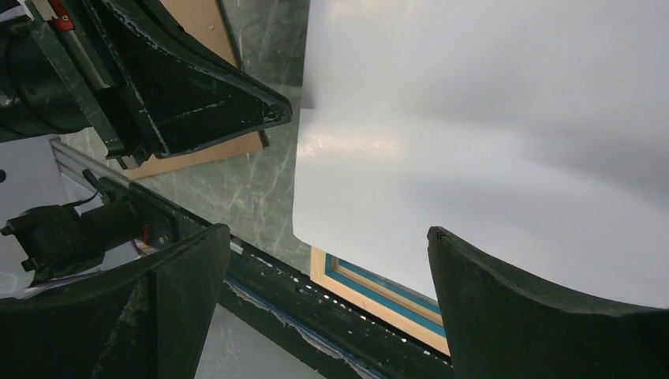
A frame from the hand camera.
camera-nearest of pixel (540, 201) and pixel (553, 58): Pixel (553, 58).
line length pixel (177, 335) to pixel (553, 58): 20.0 centimeters.
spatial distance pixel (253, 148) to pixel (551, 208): 23.8 centimeters.
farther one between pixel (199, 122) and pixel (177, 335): Pixel (199, 122).
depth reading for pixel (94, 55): 16.7 centimeters.
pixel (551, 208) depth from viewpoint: 19.3 centimeters.
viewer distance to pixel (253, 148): 31.4 centimeters.
